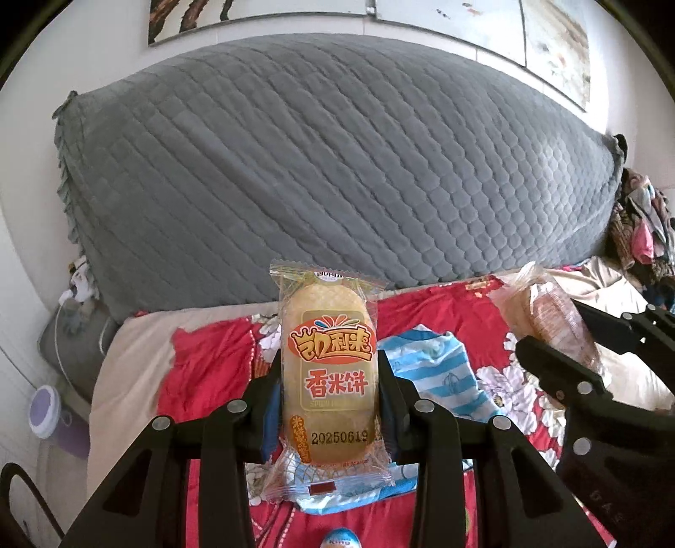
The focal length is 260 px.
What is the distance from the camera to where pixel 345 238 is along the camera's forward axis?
0.55 meters

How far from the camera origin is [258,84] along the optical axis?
36.4cm

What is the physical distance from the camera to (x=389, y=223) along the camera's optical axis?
553 mm

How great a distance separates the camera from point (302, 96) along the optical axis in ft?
1.28

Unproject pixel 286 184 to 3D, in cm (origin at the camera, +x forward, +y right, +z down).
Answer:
(47.2, -9.1, -20.4)

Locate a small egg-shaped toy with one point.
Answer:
(339, 539)

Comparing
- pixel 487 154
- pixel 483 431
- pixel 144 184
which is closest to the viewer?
pixel 483 431

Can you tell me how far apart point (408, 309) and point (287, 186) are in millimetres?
348

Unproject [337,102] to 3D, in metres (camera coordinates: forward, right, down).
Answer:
(0.407, 0.008, -0.357)

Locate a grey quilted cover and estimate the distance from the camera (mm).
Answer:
(337, 168), 475 mm

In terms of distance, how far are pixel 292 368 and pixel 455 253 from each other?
0.64m

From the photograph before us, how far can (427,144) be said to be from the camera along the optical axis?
1.545 ft

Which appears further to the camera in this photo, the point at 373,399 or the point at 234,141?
the point at 234,141

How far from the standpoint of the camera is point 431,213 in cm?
55.6

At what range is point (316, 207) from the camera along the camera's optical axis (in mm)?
507

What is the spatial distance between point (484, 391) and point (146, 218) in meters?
0.71

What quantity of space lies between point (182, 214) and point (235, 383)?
349 millimetres

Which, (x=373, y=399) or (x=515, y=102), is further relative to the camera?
(x=515, y=102)

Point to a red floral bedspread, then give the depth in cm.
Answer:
(202, 362), 43.0 cm

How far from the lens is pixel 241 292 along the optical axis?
573mm
